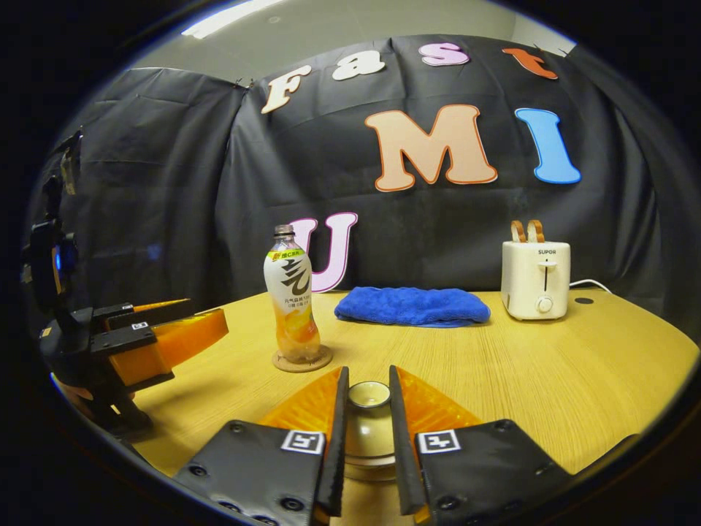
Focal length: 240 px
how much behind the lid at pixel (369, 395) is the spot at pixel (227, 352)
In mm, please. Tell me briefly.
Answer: Roughly 233 mm.
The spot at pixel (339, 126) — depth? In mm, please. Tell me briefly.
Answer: The depth is 736 mm.
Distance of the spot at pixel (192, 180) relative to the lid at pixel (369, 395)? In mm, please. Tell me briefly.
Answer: About 1239 mm.
